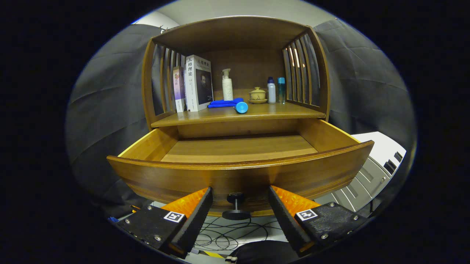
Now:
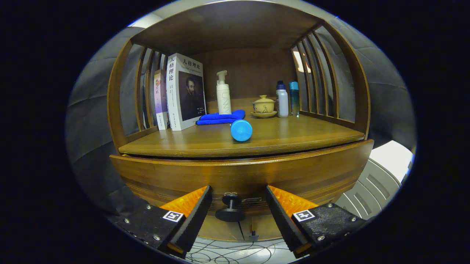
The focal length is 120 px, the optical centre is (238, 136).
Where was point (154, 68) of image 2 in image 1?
[172, 64]
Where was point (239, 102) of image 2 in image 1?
[239, 91]
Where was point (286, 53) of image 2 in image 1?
[278, 53]
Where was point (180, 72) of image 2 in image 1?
[196, 70]
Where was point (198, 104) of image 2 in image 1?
[208, 93]
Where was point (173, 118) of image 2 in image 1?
[192, 102]
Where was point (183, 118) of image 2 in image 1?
[199, 103]
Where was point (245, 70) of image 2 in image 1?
[244, 67]
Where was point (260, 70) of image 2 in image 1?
[256, 67]
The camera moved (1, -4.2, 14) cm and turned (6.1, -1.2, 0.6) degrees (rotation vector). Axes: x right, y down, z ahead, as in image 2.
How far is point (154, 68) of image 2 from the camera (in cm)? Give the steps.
Match in image 1: (172, 64)
Lens distortion: too large to triangulate
Depth by eye ≈ 26.6 cm
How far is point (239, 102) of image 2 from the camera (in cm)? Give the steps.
Match in image 1: (239, 91)
Lens distortion: too large to triangulate
Depth by eye ≈ 47.4 cm
